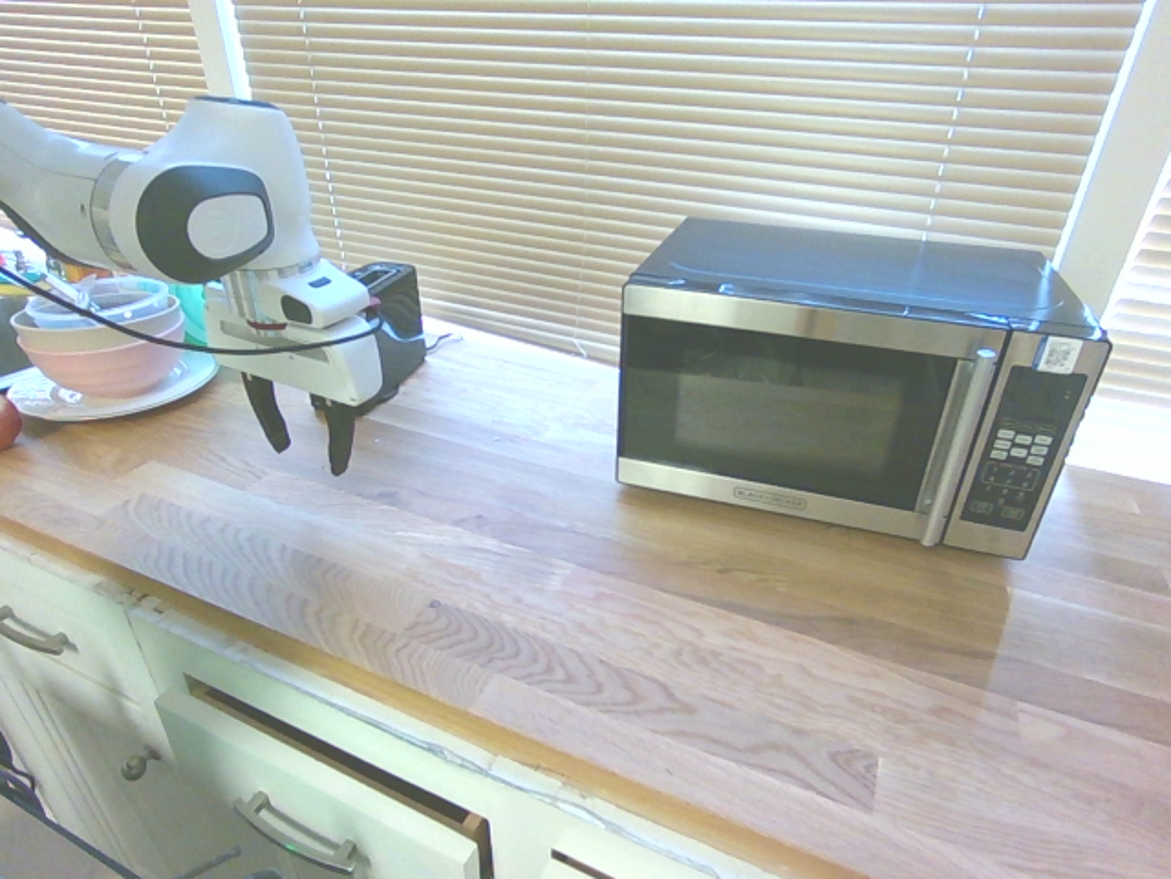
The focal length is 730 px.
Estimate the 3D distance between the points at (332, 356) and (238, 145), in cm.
18.0
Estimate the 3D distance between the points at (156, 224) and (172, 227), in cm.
1.0
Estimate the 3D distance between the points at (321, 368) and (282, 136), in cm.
19.5
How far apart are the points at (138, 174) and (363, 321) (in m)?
0.200
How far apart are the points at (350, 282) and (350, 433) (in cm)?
15.2
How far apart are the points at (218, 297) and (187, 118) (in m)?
0.184
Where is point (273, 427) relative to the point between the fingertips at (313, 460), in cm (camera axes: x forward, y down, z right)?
-0.7, -3.4, -3.9
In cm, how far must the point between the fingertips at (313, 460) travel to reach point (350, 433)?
7.2
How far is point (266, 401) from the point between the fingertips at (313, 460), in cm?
7.6
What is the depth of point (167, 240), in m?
0.510
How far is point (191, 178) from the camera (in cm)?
51.2
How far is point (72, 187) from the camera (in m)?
0.522
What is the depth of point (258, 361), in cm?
69.6
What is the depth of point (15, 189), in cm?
52.4
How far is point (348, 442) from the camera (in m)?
0.722
